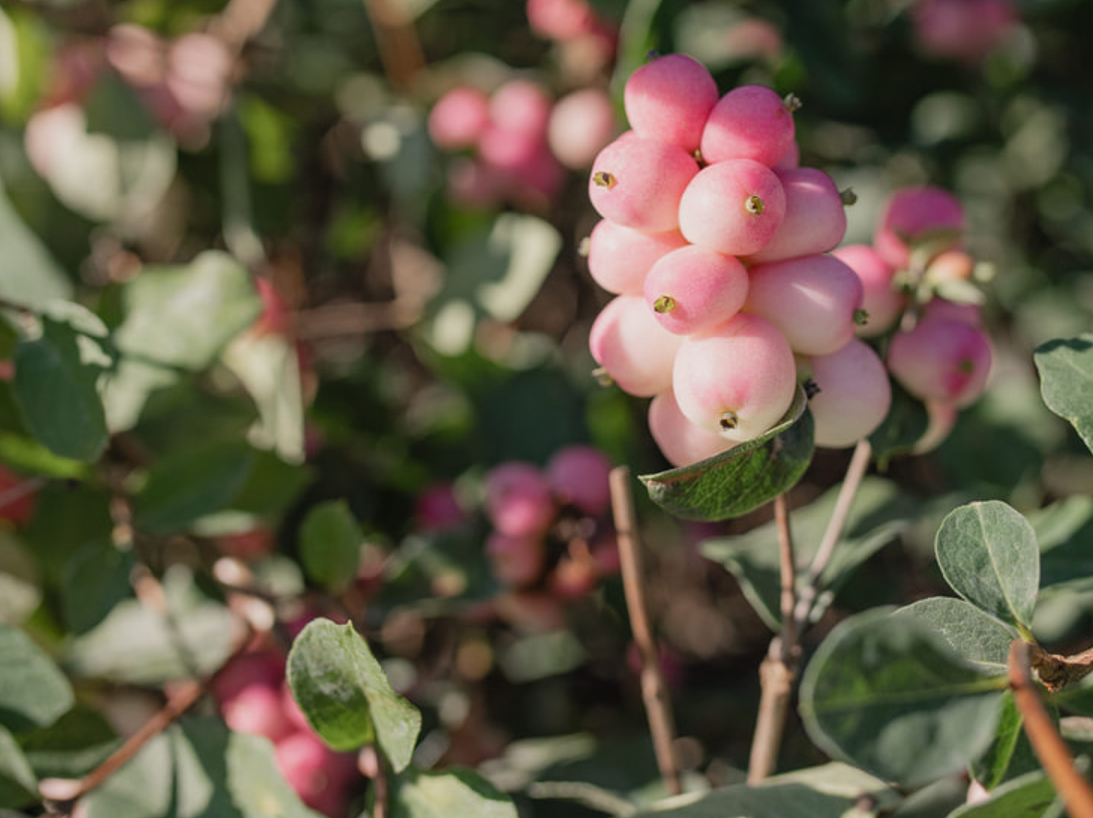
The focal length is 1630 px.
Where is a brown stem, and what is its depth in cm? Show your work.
Pixel: (640, 631)
Opposite edges: (618, 466), (672, 793)
Apparent size = √((672 - 618)² + (793 - 466)²) = 331 px
Real size ≈ 3.4 cm
Depth = focal length × real size / apparent size = 1630 × 3.4 / 331 = 16.7 cm
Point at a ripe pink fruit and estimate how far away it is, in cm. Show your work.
Pixel: (735, 378)
Opposite edges: (678, 405), (790, 354)
Apparent size = √((790 - 678)² + (405 - 354)²) = 123 px
Real size ≈ 1.0 cm
Depth = focal length × real size / apparent size = 1630 × 1.0 / 123 = 13.3 cm
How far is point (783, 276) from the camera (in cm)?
13.7
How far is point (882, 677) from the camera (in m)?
0.12
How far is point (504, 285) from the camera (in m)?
0.21
